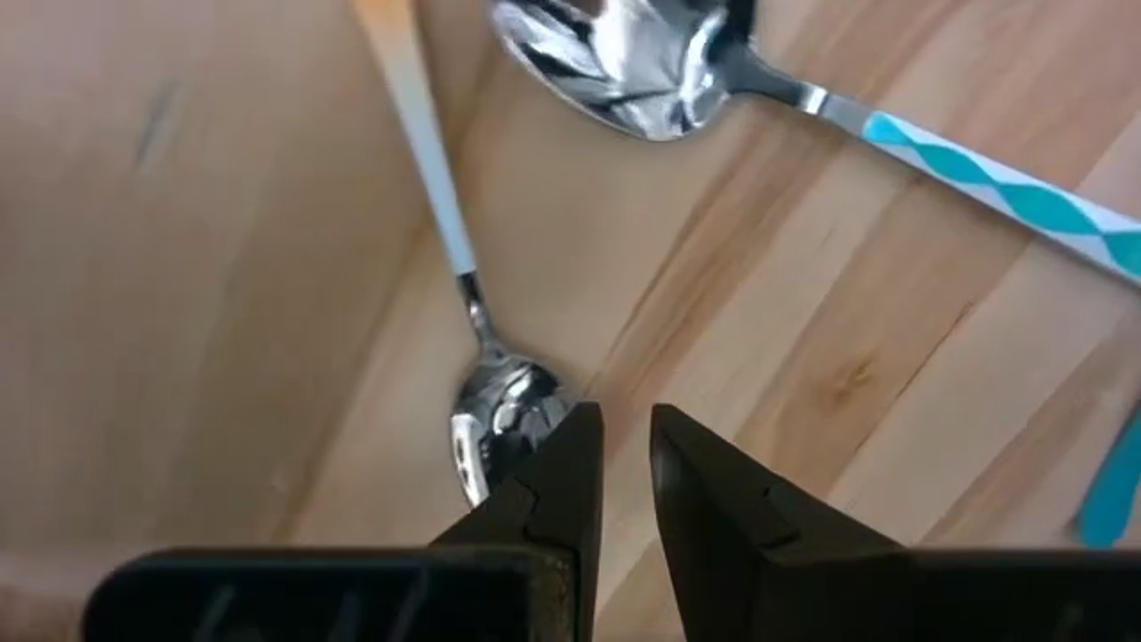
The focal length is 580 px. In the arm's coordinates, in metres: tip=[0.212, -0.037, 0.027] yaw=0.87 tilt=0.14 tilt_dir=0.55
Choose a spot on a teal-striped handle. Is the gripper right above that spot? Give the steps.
Teal-striped handle: pixel (1099, 232)
Spot straight below the gripper: (597, 346)
Offset right in the image ≈ 0.120 m
Offset up in the image ≈ 0.027 m
Image right, in the arm's axes = (cos(yaw), sin(yaw)) = (cos(0.87), sin(0.87)) = (0.645, 0.764)
Image up, in the arm's axes = (-sin(yaw), cos(yaw)) = (-0.764, 0.645)
Move = offset right × image right + offset up × image up = 0.120 × (0.645, 0.764) + 0.027 × (-0.764, 0.645) = (0.057, 0.109) m
Goal = tip + move = (0.212, -0.037) + (0.057, 0.109) = (0.269, 0.072) m
Length of the move = √(0.057² + 0.109²) = 0.123 m
Lined up (within 0.02 m)? 0.123 ≥ 0.02, so no
